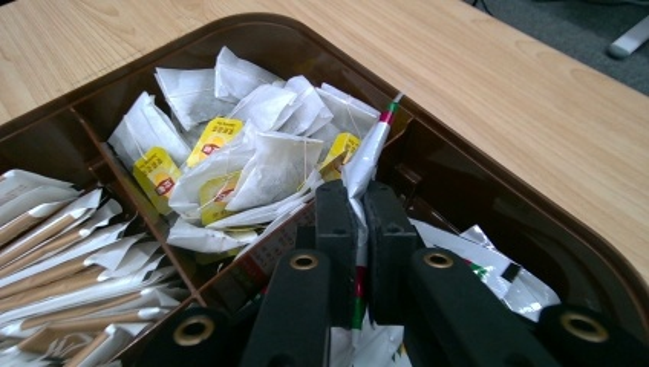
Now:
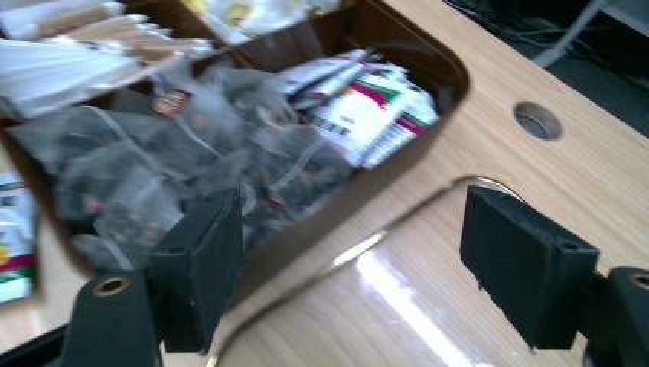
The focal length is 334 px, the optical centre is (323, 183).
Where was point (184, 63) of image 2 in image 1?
[116, 357]
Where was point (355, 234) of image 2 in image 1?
out of view
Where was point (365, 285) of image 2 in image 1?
out of view
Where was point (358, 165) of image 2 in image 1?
out of view
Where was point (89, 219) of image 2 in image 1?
out of view
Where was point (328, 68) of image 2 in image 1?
hidden
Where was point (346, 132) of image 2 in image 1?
out of view
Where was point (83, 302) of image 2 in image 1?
on the gripper
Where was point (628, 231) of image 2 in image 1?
out of view
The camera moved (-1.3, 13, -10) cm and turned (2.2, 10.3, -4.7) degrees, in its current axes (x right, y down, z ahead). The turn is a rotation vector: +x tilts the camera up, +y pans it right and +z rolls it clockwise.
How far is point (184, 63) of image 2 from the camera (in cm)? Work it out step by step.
Match in image 1: (116, 357)
Lens distortion: small
Corrected for the turn = (116, 357) rotated by (-2.2, -10.3, 4.7) degrees = (-3, 378)
Parallax in y = 378 − 63 = 315 px
Pixels from centre = 378 − 183 = 195 px
Depth = (focal length × move down − pixels from centre × move ahead) / parallax = (334 × 13 − 195 × (-10)) / 315 = (4342 − (-1950)) / 315 = 6292 / 315 = 20.0 cm
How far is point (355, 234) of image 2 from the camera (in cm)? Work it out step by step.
Match in image 1: out of view, so can't triangulate
Depth ≈ 21.9 cm
